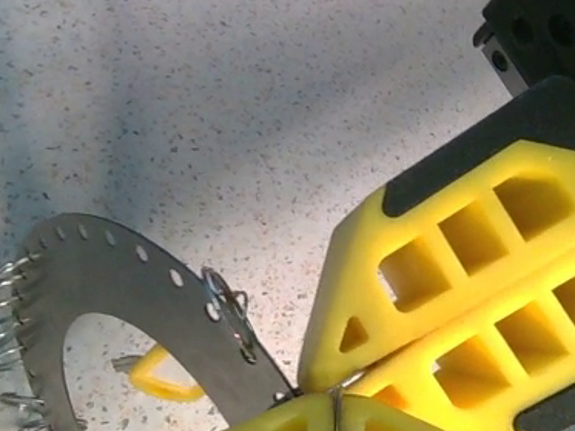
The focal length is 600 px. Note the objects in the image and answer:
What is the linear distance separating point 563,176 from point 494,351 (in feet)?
0.10

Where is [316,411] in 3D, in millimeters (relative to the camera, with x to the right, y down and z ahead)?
(4, 27, 83)

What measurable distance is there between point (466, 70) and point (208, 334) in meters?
0.45

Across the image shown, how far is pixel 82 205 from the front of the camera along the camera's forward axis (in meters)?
0.28

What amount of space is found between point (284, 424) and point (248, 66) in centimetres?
32.1

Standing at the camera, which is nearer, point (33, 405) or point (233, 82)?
point (33, 405)

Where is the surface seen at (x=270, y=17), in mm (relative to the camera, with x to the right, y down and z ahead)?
(-11, -136, 412)

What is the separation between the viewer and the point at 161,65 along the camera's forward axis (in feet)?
1.13

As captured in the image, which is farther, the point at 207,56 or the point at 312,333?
the point at 207,56

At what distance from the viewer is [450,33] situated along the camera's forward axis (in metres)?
0.53

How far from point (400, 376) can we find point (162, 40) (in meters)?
0.30

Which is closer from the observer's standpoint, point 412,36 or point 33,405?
point 33,405

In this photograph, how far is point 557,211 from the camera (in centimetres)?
9.6

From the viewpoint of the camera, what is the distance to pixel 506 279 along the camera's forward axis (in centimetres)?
9.6

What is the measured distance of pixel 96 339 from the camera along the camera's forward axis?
0.26 meters

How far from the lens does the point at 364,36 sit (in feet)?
1.50

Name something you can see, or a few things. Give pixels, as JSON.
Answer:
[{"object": "keyring", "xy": [128, 288]}]

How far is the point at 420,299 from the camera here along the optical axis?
10.3 cm
